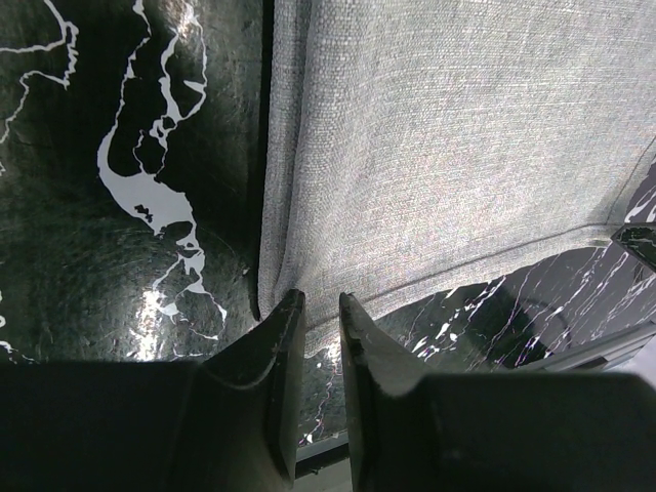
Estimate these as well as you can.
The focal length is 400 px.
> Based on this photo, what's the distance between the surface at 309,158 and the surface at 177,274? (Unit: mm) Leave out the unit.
58
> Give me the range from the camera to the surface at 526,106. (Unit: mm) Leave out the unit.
164
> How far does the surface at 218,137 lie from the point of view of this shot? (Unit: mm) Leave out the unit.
113
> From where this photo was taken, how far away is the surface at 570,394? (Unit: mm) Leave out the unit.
33
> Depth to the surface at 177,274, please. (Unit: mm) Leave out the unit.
133
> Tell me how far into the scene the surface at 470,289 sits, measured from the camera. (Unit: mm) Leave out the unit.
245
